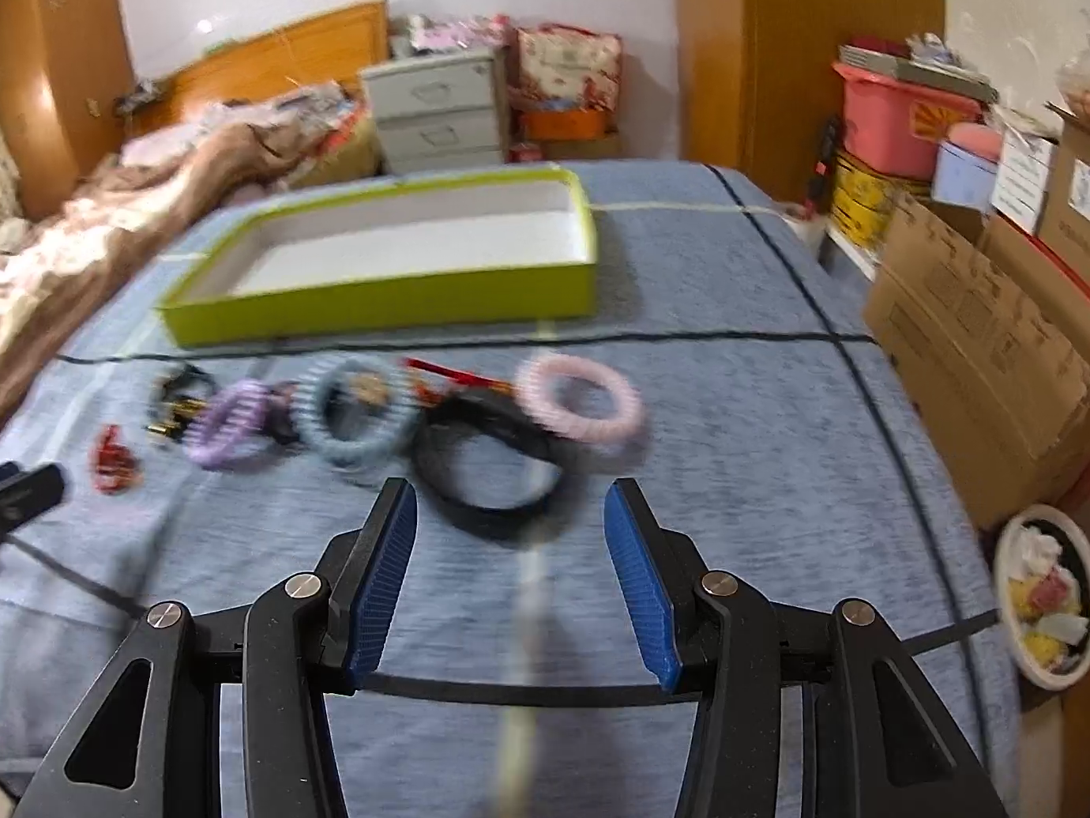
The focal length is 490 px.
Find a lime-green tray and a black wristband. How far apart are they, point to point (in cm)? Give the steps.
Lime-green tray: at (490, 243), depth: about 32.5 cm
Black wristband: at (486, 411), depth: about 18.7 cm
Gap across the image: about 10.2 cm
Depth gap = 32.5 - 18.7 = 13.8 cm
Straight-line distance = sqrt(gap across the image^2 + depth gap^2) = sqrt(10.2^2 + 13.8^2) = 17.2 cm
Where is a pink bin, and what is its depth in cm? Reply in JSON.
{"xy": [889, 147], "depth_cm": 66.1}
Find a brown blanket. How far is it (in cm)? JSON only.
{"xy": [113, 215], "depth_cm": 94.0}
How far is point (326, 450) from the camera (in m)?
0.188
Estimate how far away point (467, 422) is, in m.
0.202
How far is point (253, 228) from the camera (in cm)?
37.0
